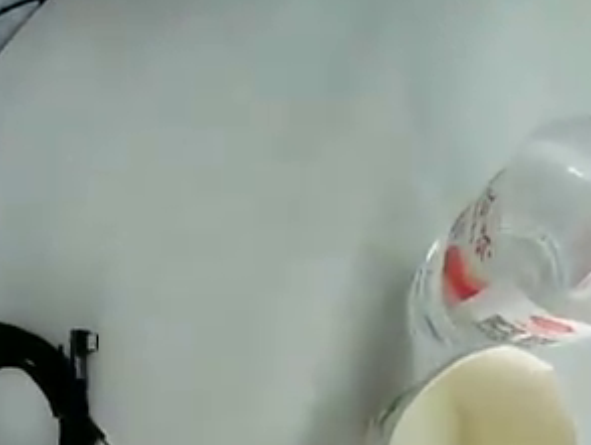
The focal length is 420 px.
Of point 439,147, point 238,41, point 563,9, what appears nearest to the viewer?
point 439,147

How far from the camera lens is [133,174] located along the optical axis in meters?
0.223

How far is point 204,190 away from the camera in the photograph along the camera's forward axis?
219 millimetres

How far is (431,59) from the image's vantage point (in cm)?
26.2

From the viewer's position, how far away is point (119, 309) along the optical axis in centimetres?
19.3

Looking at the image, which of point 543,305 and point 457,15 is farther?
point 457,15

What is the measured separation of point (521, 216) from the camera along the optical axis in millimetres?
92

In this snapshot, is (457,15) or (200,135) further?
(457,15)

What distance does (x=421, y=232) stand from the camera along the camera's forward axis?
0.210 m

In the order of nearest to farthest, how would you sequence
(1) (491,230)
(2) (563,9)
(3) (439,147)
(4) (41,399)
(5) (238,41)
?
(1) (491,230) < (4) (41,399) < (3) (439,147) < (5) (238,41) < (2) (563,9)

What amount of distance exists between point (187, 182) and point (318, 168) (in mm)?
70

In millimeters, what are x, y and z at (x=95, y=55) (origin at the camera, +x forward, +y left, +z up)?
(262, 146, 120)

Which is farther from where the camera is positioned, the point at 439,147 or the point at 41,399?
the point at 439,147

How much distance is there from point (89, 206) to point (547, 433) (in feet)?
0.769

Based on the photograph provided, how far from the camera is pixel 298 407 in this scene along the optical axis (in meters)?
0.176

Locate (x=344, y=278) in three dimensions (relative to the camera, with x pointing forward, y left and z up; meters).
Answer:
(0.200, -0.023, -0.027)

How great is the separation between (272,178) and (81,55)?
0.182 metres

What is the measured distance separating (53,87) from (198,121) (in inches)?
4.83

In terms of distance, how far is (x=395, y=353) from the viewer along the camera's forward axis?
0.609ft

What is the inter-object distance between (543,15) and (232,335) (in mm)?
359

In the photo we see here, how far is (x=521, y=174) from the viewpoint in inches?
3.78

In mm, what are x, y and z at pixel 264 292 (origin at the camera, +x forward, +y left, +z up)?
(197, 15, -32)

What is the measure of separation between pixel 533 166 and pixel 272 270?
0.442 ft
